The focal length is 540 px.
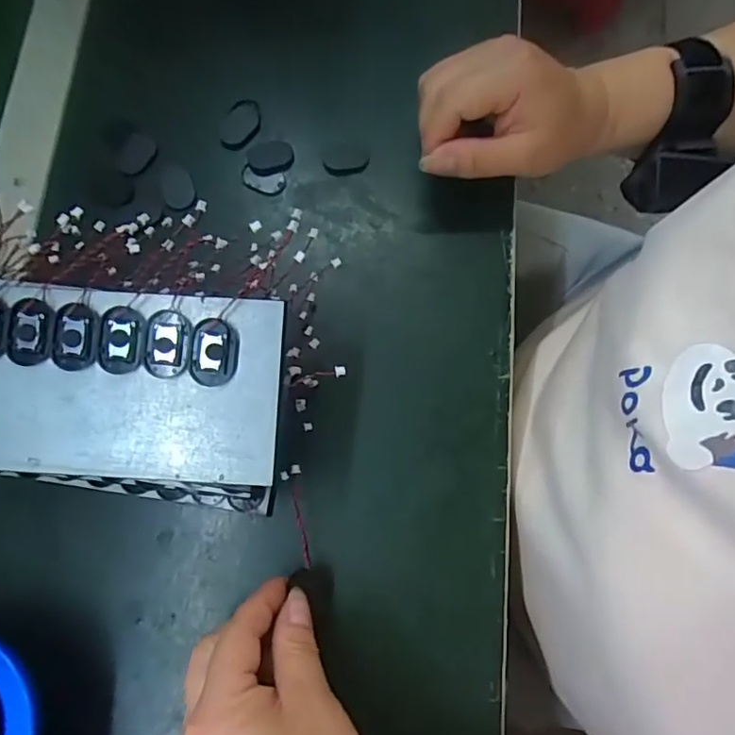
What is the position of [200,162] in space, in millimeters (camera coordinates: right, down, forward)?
(-108, -132, 346)

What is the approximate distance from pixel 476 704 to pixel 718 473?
177mm

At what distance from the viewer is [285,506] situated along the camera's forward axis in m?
0.30

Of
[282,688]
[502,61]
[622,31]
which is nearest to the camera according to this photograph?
[282,688]

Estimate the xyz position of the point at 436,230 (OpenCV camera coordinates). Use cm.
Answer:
(4.2, -8.4, 33.3)

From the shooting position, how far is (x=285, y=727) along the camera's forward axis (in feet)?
0.69

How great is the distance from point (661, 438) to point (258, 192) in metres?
0.26

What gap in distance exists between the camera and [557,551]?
0.26 metres

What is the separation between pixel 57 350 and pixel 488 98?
0.793 ft

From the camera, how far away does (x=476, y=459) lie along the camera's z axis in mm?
304

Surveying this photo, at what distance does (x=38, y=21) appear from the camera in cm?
38.3

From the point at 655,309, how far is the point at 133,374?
9.19 inches

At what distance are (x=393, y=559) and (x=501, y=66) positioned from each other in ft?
0.87

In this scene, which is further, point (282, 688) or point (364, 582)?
point (364, 582)

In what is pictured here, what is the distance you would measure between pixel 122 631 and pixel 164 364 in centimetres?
15.8

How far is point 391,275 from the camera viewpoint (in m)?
0.33

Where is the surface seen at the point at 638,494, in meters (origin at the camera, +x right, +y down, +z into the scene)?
(0.105, 0.050, 0.214)

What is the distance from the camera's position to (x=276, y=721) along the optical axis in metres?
0.21

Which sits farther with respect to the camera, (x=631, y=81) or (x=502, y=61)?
(x=631, y=81)

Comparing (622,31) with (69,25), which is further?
(622,31)

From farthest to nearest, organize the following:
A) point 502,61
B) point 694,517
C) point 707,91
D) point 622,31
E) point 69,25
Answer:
point 622,31 > point 69,25 > point 707,91 > point 502,61 > point 694,517

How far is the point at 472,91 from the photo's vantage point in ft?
0.92

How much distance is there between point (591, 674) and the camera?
240mm
